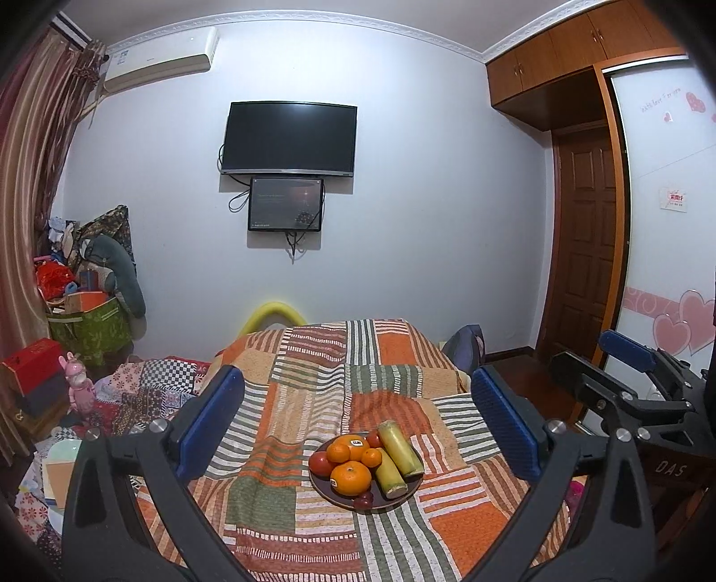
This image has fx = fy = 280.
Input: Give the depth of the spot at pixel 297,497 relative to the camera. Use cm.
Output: About 32.9 cm.
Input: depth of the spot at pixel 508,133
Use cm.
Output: Somewhere near 164.9 cm.
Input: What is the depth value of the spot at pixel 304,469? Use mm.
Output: The depth is 388 mm.
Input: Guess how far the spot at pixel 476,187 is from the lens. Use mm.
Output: Looks like 1669 mm.
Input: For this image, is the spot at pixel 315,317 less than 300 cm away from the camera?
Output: yes
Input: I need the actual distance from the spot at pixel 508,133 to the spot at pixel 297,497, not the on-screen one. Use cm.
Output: Looks like 237.4 cm.
